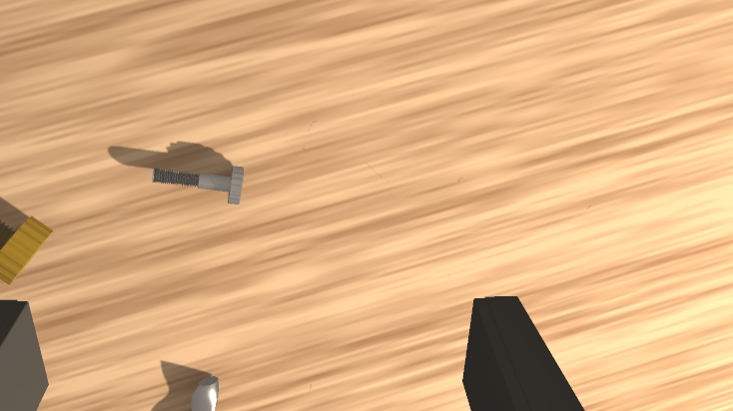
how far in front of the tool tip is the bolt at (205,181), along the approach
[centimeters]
11.9 cm.

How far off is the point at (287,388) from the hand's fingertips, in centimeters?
The gap is 16.2 cm.

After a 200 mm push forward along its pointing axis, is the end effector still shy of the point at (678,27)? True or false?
false

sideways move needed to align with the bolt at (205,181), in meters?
Something like 0.028 m to the left.

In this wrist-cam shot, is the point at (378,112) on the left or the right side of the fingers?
My answer: right.

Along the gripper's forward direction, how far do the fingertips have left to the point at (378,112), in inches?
Around 5.6 in forward.

